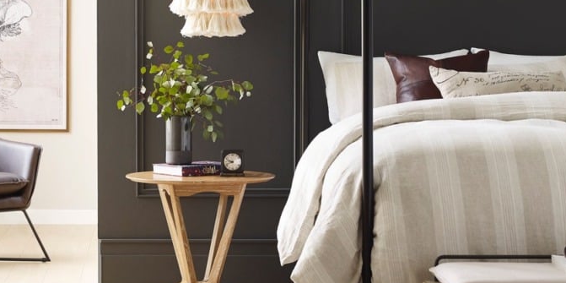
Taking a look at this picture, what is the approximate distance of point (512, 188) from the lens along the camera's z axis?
2.64m

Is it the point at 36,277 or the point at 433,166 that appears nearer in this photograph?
the point at 433,166

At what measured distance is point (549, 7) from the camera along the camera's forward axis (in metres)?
4.36

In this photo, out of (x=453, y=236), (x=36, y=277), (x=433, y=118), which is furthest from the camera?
(x=36, y=277)

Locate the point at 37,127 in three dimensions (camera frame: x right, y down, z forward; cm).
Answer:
(-164, -10, 598)

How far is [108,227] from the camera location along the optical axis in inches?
159

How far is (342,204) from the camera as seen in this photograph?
2622mm

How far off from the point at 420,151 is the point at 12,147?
2.83m

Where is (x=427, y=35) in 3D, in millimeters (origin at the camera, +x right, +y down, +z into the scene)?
(680, -498, 4299)

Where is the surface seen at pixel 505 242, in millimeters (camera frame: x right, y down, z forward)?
(633, 286, 2601)

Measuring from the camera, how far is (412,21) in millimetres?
4292

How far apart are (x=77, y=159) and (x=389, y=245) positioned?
386cm

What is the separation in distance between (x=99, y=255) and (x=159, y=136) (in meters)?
0.60

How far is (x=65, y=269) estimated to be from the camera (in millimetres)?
4550

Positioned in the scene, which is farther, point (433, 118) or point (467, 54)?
point (467, 54)

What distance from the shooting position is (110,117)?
4.04m

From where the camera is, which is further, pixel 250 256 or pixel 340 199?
pixel 250 256

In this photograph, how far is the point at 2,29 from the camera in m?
5.90

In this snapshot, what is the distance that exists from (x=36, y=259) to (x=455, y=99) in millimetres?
2587

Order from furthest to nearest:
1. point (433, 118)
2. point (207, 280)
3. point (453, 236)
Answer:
point (207, 280)
point (433, 118)
point (453, 236)

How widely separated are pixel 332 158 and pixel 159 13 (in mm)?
1517

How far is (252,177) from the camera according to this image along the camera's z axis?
3604 millimetres

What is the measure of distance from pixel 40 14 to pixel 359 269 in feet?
13.1
